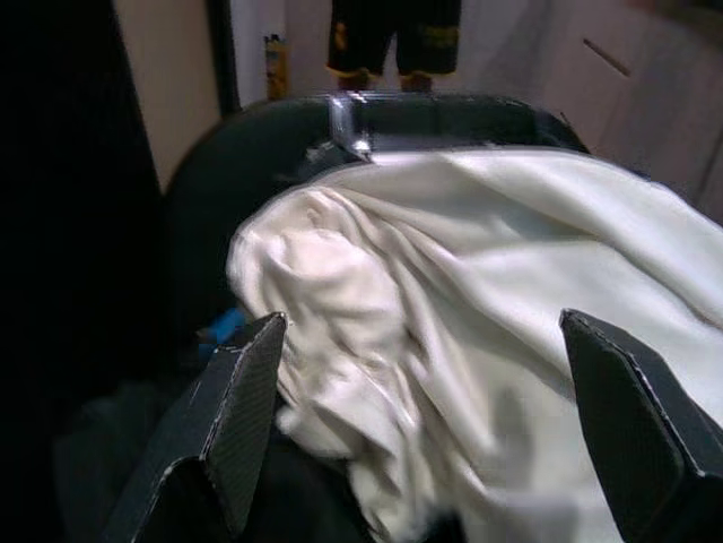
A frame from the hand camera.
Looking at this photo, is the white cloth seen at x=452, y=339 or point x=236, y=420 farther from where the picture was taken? The white cloth seen at x=452, y=339, I'd say.
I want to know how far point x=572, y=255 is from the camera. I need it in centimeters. Depth: 17 cm.
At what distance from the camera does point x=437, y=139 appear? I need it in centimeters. Approximately 41 cm.
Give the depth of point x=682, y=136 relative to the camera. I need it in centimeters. About 85 cm.
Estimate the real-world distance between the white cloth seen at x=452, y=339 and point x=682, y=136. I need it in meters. It's about 0.92 m.
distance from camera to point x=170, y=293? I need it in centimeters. I'd estimate 39 cm.
